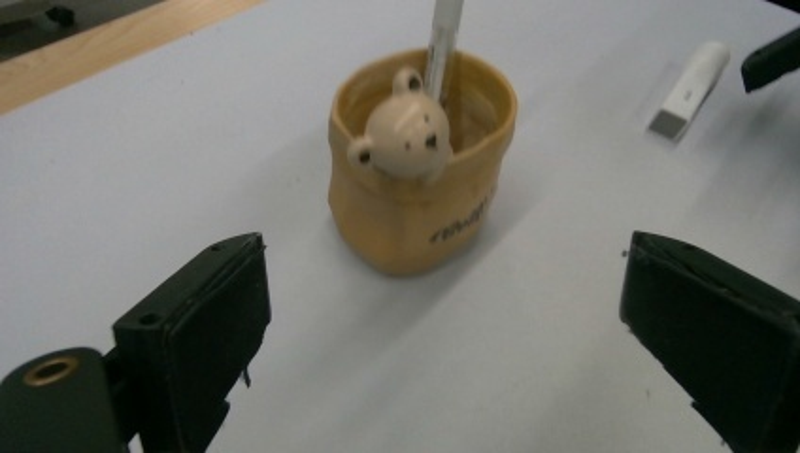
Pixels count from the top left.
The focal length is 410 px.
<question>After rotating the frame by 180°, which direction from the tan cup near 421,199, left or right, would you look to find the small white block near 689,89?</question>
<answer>Left.</answer>
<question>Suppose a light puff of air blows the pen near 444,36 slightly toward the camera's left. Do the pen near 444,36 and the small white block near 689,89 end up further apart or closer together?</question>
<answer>Further apart.</answer>
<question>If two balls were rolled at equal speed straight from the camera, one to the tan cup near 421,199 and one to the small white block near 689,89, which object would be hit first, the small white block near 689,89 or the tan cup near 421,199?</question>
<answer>The tan cup.</answer>
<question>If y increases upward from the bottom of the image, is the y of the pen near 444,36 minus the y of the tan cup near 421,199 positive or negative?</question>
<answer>Positive.</answer>
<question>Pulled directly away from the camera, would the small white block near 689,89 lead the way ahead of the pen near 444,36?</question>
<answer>Yes.</answer>
